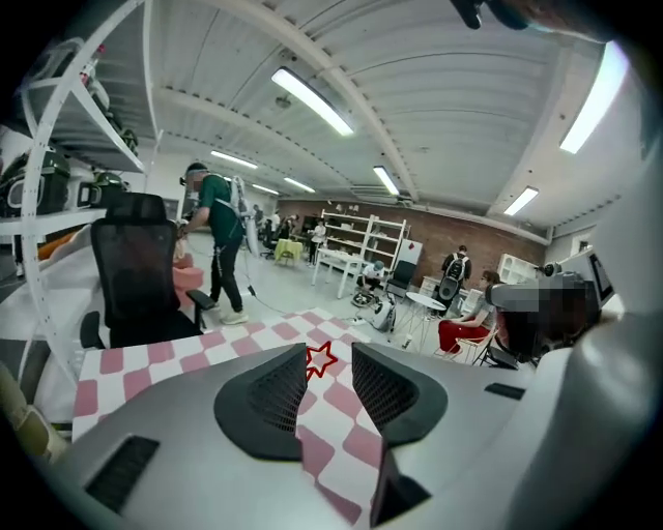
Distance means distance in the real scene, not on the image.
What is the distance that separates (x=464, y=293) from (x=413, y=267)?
1369 mm

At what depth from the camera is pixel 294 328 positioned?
50.8 cm

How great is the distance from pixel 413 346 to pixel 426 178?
3.35 m

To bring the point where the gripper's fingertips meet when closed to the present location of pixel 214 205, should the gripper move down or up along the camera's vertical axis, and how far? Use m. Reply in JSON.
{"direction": "up", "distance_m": 0.574}

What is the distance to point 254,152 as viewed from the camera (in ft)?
11.49

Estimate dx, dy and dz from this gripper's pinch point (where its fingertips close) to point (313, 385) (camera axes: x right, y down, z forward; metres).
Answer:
(-0.049, 0.233, 0.212)

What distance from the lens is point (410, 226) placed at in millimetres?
4176

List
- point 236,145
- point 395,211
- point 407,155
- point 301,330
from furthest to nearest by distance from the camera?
point 395,211, point 236,145, point 407,155, point 301,330

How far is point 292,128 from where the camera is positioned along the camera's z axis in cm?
236.6

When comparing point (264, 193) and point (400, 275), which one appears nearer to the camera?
point (400, 275)

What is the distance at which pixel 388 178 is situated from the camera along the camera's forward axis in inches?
110.33

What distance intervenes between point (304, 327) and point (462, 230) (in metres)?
4.68

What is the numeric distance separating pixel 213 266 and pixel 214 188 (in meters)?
0.79

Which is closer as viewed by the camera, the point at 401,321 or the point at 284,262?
the point at 401,321

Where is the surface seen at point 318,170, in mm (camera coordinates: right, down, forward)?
(-339, -2718, 3996)

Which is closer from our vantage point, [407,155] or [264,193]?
[407,155]

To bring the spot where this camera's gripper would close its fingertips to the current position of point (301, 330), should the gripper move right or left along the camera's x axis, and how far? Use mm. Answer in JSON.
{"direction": "left", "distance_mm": 106}

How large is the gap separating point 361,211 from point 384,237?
1389 mm

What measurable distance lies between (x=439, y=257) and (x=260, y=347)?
4.59 meters

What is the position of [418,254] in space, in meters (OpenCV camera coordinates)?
(2.199, -0.312, 3.636)

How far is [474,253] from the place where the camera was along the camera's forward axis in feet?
10.35

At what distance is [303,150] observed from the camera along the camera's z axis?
10.241 ft

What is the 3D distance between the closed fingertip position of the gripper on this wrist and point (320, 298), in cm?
270.8

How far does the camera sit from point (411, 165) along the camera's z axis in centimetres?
259.7

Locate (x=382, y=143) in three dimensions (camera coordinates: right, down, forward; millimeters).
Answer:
(812, -1923, 2000)

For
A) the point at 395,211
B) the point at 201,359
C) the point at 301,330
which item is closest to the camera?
the point at 201,359

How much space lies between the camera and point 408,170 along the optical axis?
9.296 ft
